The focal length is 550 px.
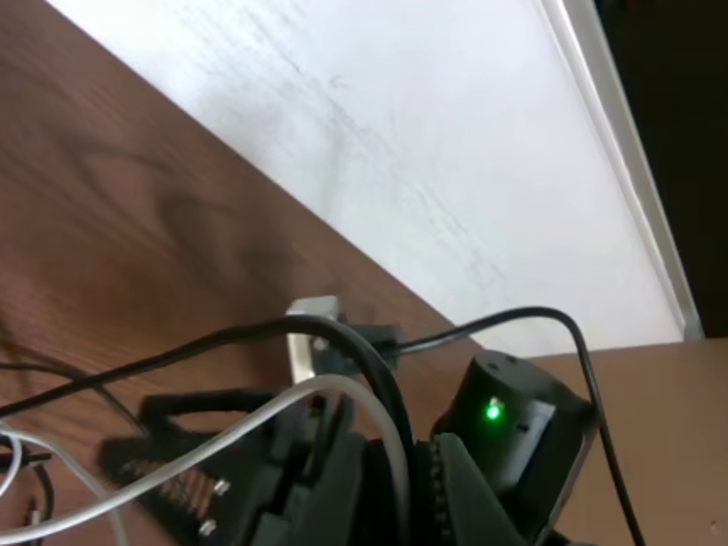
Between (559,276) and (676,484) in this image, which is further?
(676,484)

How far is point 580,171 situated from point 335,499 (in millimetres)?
560

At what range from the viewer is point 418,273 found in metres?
0.817

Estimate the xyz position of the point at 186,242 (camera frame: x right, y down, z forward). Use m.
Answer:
(-0.168, -0.029, 0.539)

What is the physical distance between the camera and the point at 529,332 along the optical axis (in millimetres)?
984

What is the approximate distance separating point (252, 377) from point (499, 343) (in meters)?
0.606

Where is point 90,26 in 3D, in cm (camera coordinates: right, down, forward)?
(-23.2, -21.0, 48.1)

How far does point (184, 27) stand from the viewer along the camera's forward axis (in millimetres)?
467

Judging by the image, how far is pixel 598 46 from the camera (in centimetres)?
45.7

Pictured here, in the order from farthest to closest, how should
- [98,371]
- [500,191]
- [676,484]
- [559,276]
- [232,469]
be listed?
[676,484] → [559,276] → [500,191] → [98,371] → [232,469]

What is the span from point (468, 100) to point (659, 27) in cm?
99.1

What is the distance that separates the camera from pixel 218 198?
58.2cm

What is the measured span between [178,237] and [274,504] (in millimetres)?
345

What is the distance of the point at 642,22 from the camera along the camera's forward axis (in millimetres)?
1232

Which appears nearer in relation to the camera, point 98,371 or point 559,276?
point 98,371

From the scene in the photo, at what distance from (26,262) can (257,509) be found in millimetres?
293

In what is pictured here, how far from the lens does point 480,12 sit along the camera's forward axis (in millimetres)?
412

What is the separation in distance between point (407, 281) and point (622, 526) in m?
0.520

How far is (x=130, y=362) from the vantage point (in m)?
0.473

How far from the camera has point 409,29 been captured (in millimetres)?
436

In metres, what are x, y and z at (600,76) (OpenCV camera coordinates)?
(0.210, -0.174, 0.471)

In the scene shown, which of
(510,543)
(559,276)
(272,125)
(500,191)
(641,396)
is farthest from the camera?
(641,396)

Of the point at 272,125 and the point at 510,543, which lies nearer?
the point at 510,543
